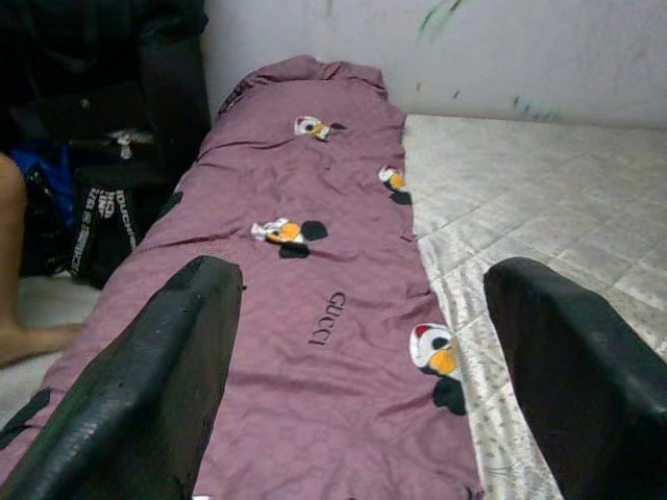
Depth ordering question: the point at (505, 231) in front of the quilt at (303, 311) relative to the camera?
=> no
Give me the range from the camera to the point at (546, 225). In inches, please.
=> Close to 32.8 in.
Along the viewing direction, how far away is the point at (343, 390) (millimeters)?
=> 496 mm, roughly.
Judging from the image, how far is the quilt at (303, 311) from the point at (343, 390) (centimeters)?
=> 13.7 cm or so.
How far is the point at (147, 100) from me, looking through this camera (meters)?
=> 1.018 m or so.
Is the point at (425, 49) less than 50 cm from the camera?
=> no
